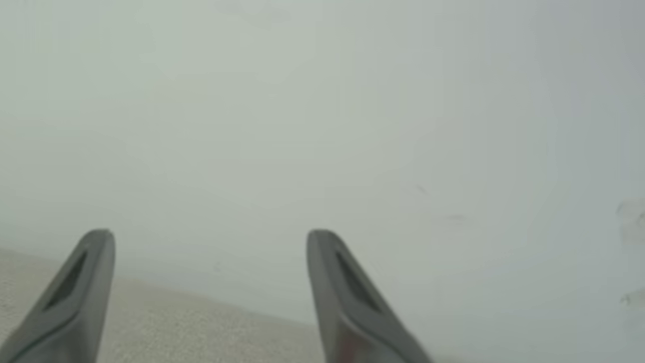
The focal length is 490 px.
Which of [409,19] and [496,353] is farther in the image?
[496,353]

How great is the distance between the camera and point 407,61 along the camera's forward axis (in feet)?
1.838

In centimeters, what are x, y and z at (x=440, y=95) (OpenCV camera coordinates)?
(12.0, -9.1, 56.8)

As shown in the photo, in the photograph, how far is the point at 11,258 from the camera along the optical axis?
1.451 ft

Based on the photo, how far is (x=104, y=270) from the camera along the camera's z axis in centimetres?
8.9

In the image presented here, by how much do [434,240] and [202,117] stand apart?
31.0 centimetres

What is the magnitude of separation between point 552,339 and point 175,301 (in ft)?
1.483

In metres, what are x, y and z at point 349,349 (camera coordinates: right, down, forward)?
(0.004, 0.028, 0.083)

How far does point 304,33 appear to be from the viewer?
0.556 meters

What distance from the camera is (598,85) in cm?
55.8

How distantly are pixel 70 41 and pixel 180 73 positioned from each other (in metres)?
0.149

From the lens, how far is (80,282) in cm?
8.1

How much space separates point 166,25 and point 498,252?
1.521ft

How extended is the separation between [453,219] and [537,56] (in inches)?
7.30

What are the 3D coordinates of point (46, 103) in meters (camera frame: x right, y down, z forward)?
(-0.360, -0.107, 0.586)

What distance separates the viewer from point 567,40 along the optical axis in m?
0.549

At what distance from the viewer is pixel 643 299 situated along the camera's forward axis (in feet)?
2.007

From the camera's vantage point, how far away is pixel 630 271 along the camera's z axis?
60.4 cm

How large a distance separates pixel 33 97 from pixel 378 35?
43.6cm
